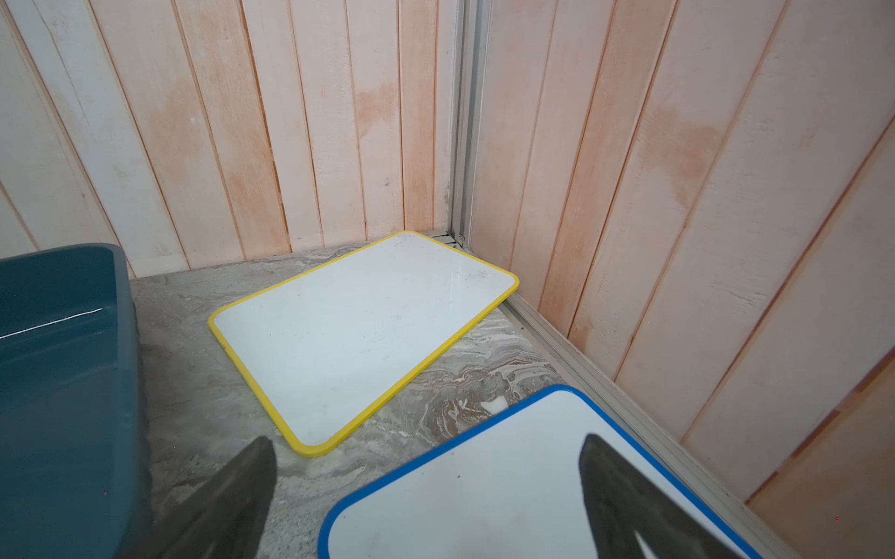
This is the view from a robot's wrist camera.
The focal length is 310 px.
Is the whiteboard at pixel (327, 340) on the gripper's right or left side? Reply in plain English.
Hmm, left.
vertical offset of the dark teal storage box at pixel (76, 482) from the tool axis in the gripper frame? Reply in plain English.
Move the gripper 114mm down.
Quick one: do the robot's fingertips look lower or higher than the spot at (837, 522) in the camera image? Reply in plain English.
In the camera image, the robot's fingertips appear higher than the spot at (837, 522).
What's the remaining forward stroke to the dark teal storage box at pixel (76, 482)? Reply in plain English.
60mm in the pointing direction.
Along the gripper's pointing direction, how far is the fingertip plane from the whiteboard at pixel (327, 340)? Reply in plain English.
About 191mm along the axis.
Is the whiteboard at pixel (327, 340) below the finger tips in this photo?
No.
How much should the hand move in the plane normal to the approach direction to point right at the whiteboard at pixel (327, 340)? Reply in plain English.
You'd move 105mm left and 107mm down.
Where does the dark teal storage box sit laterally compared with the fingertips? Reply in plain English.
229mm left or so.
